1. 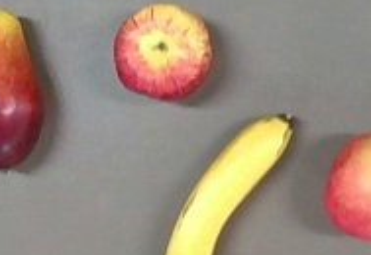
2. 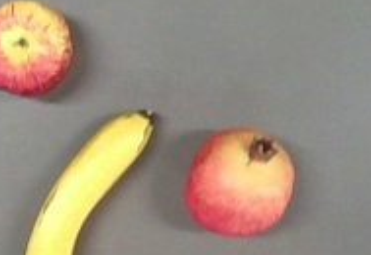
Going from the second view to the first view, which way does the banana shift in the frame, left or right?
right

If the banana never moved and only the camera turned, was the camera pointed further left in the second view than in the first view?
no

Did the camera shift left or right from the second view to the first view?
left

